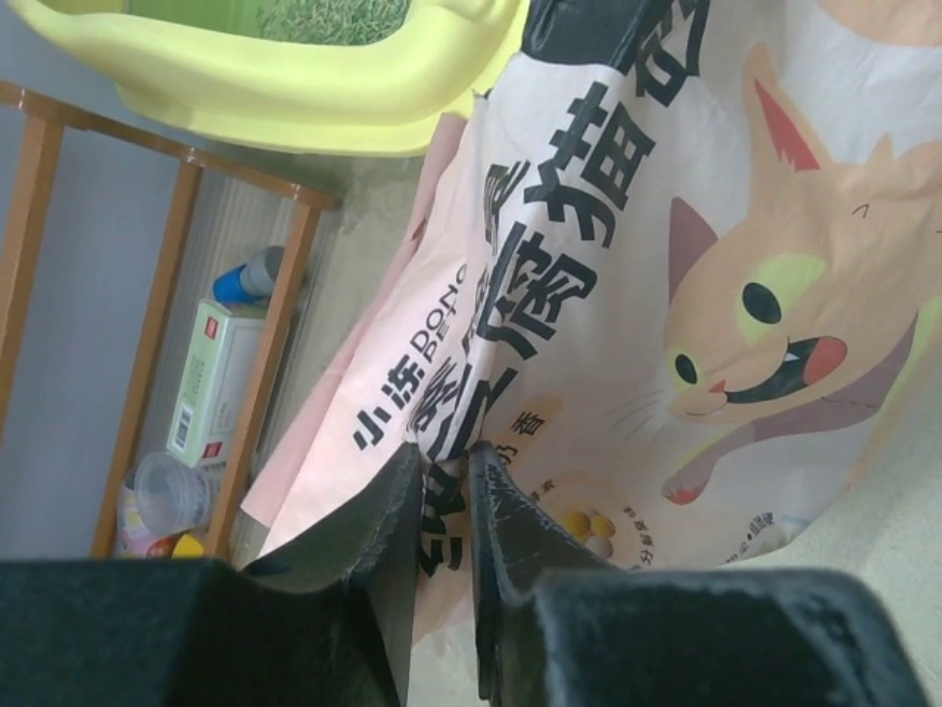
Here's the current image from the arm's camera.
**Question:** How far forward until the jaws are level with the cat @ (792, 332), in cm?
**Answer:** Close to 1.9 cm.

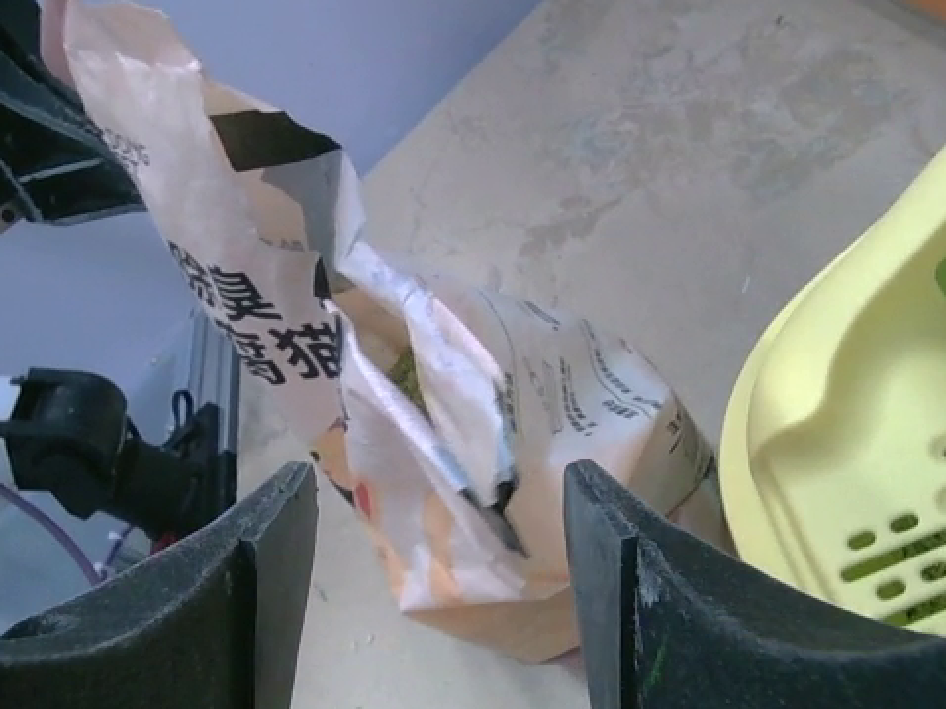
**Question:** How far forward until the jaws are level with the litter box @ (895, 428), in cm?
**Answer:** Close to 2.7 cm.

